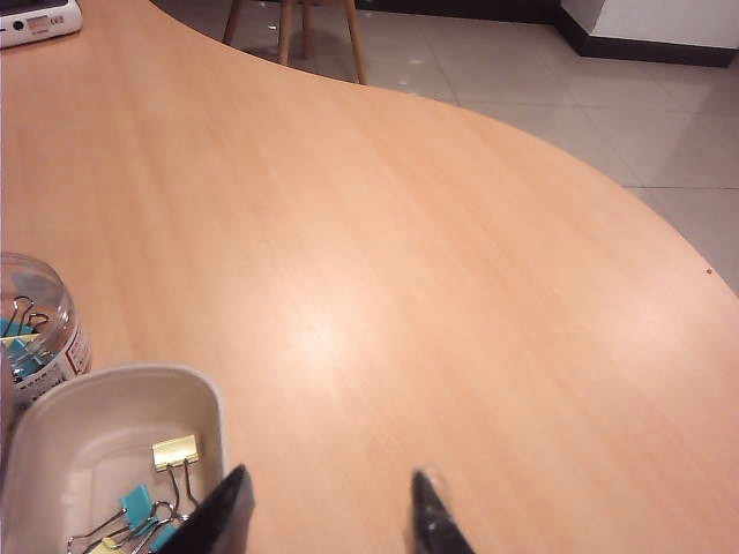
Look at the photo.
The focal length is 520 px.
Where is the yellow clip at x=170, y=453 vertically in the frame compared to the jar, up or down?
down
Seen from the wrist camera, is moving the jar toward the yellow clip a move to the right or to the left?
right
